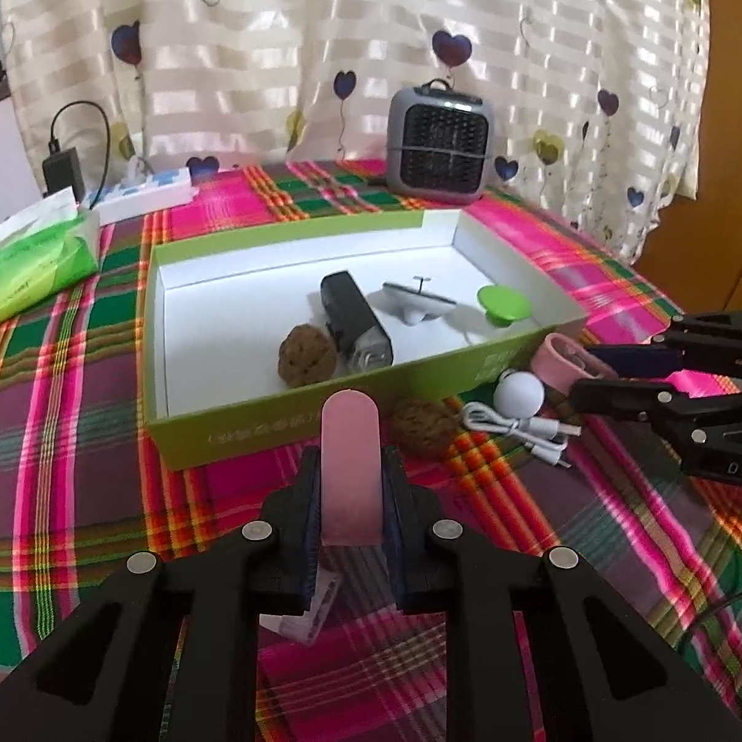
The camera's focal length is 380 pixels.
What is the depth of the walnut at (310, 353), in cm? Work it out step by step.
Actual size ≈ 2.7 cm
Edge pixels: (278, 363), (334, 346)
Apparent size = sqrt((334 - 278)^2 + (363 - 346)^2) = 59 px
Depth = focal length * actual size / apparent size = 380 * 2.7 / 59 = 17.4 cm
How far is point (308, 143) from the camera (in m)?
0.480
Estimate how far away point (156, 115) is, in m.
0.356
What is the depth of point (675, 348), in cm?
14.3
